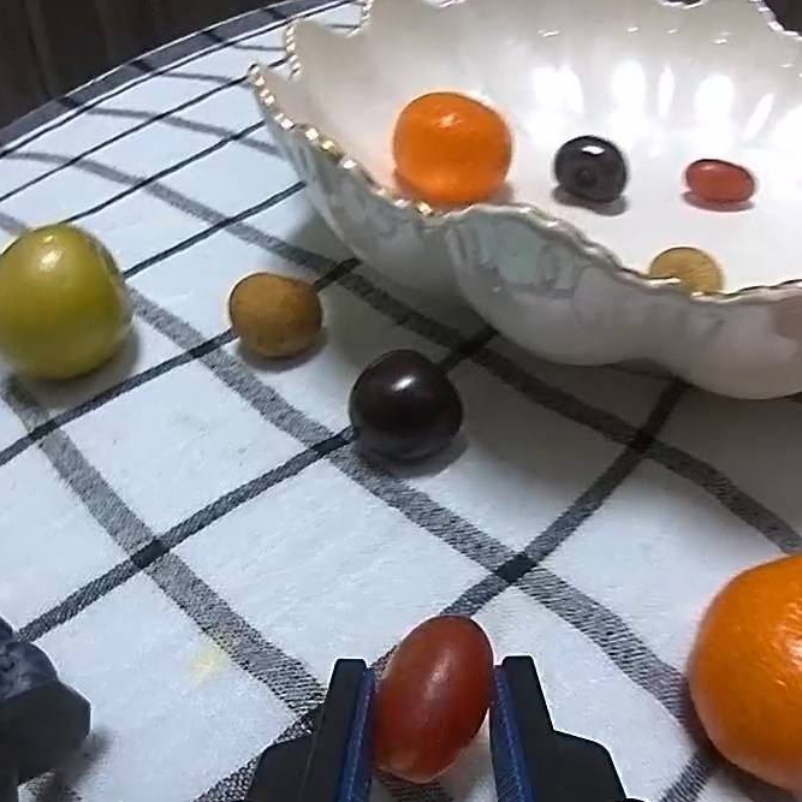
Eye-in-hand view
<question>Scanning the photo from top to bottom, do you reach the tan longan before the dark grape at [590, 166]?</question>
<answer>no</answer>
<question>Camera's view: is rightward or leftward the way to push the green round fruit at [55, 302] so it ends up touching the dark plum-coloured fruit at [407, 407]?</question>
<answer>rightward</answer>
<question>Which would a tape measure from the camera show a smaller reading for, the red grape at [434, 695] or the dark grape at [590, 166]?</question>
<answer>the red grape</answer>
<question>To make the orange at [801, 671]'s bounding box enclose the tan longan as well, do you extend it on the right or left side?</question>
<answer>left</answer>
<question>Pushing it away from the image centre, which direction does the green round fruit at [55, 302] go: right or left?</question>
<answer>left</answer>
<question>If the image were rotated 90 degrees clockwise, would the blueberry be above or below the orange at [801, 671]?</question>
<answer>above</answer>
